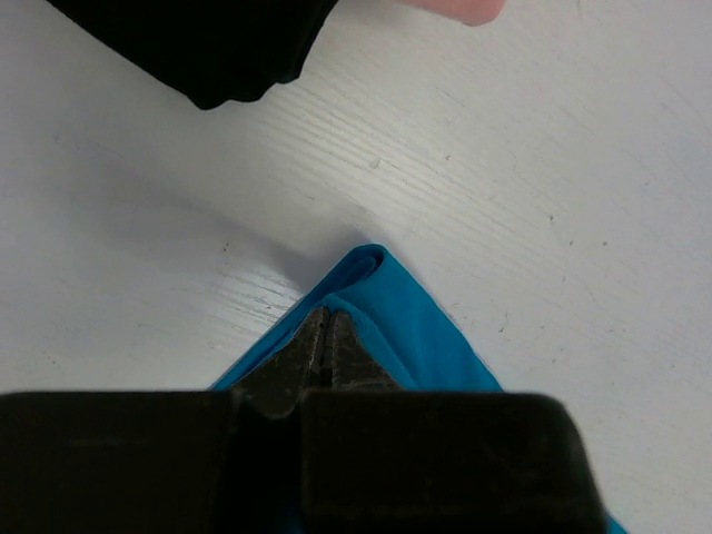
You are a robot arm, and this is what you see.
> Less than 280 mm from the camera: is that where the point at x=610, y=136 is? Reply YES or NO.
YES
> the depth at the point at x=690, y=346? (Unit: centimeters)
26.2 cm
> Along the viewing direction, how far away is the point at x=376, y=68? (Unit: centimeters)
16.3 cm
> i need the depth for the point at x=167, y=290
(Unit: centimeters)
17.5 cm
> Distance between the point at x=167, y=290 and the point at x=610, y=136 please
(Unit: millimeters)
206 mm
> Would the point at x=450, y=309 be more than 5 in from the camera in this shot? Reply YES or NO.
YES
